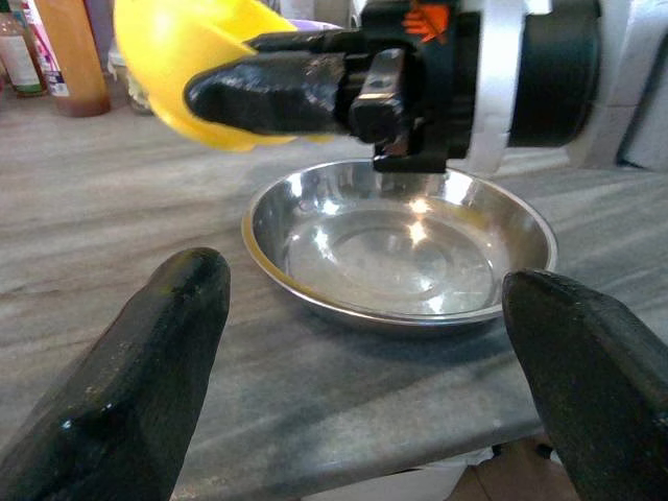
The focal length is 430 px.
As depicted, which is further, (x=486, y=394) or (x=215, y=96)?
(x=486, y=394)

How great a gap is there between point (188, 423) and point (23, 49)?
0.562 meters

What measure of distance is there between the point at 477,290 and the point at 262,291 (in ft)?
0.358

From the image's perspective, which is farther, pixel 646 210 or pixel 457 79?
pixel 646 210

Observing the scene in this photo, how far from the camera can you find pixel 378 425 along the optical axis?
156 millimetres

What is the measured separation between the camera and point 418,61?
0.384 ft

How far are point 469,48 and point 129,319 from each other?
0.349ft

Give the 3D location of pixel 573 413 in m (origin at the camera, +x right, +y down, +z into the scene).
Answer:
(0.041, 0.029, 0.072)

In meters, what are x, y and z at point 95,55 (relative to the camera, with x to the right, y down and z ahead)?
(-0.246, -0.196, 0.430)

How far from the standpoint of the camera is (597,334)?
6.7cm

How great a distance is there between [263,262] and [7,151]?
1.041 feet

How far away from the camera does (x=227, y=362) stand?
17.6 cm

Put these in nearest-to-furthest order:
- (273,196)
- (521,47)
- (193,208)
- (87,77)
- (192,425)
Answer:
1. (192,425)
2. (521,47)
3. (273,196)
4. (193,208)
5. (87,77)

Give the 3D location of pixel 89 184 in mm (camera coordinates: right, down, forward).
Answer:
(-183, -47, 312)

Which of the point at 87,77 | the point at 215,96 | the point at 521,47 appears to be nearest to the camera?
the point at 521,47

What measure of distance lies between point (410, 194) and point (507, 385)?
5.22 inches

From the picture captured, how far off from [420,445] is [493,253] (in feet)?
0.397

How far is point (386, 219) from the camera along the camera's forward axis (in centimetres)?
25.8

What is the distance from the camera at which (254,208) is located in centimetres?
22.0

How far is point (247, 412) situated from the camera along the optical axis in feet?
0.516

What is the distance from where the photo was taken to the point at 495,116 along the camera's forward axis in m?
0.119

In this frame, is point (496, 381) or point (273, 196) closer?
point (496, 381)

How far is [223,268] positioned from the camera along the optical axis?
9.8 centimetres
